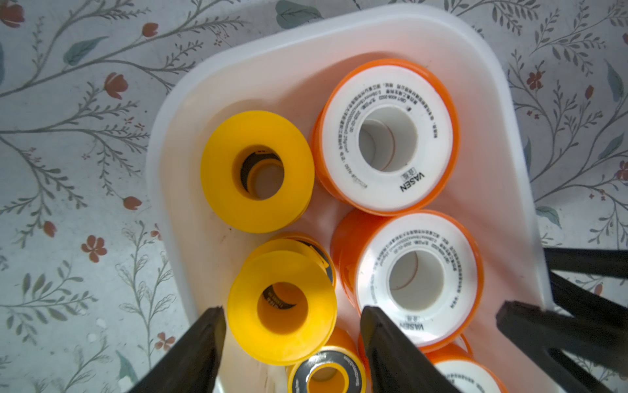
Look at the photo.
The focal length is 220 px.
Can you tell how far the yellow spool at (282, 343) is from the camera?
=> approx. 107 mm
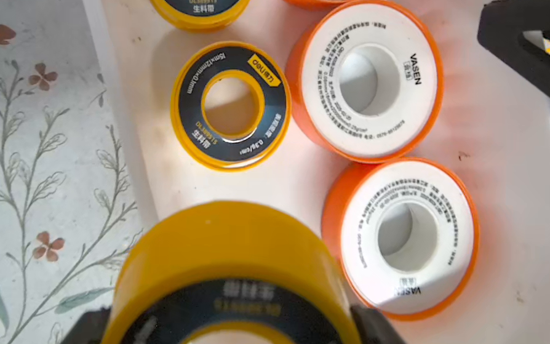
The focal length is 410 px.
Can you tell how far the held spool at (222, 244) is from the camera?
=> approx. 83 mm
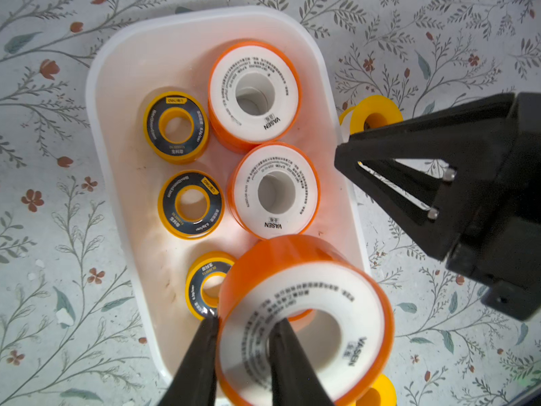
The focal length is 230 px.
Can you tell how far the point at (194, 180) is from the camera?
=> approx. 194 mm
